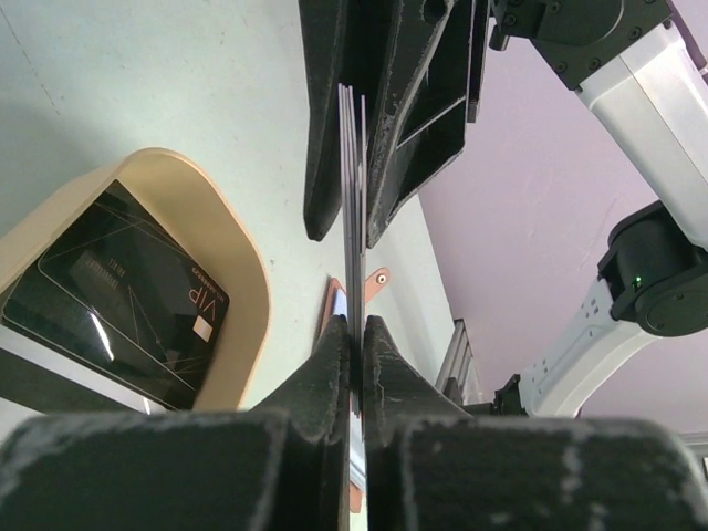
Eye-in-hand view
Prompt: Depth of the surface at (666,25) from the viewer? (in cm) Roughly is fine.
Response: 25 cm

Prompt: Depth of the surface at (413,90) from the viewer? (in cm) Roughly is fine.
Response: 16 cm

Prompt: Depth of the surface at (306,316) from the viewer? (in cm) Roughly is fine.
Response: 36 cm

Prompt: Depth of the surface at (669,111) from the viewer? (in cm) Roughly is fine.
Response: 27 cm

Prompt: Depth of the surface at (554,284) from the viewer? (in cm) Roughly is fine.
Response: 84 cm

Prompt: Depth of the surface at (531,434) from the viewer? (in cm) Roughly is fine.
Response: 3 cm

